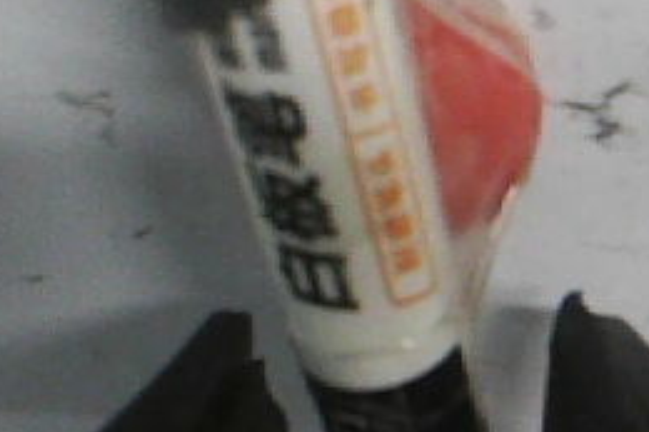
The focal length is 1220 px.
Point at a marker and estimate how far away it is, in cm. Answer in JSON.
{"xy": [308, 73], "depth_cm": 8.7}
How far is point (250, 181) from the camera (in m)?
0.094
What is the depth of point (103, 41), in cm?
11.8
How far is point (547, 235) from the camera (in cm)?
12.7
